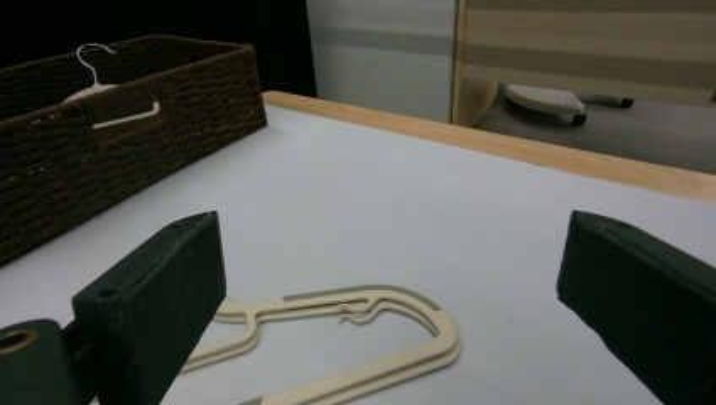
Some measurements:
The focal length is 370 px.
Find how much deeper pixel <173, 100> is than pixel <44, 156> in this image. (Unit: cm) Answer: 8.4 cm.
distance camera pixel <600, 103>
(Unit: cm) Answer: 185.0 cm.
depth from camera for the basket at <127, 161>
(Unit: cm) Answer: 41.7 cm.
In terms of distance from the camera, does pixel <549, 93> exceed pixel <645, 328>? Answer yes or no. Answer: Yes.
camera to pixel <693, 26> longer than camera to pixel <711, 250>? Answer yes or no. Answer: Yes.
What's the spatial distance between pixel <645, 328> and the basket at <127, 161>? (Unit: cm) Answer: 47.7 cm.
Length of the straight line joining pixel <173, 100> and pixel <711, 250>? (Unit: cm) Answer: 55.1 cm.
